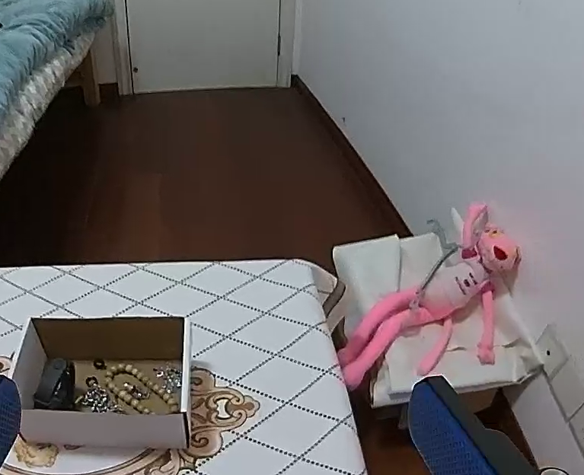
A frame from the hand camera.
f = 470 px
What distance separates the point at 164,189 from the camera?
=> 159.9 cm
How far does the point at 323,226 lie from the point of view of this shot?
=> 151.5 cm
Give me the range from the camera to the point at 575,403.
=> 70.4 cm
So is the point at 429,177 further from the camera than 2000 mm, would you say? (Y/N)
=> N
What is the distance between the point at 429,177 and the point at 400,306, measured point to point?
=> 44.1 cm
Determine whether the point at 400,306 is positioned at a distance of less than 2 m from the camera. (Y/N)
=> Y
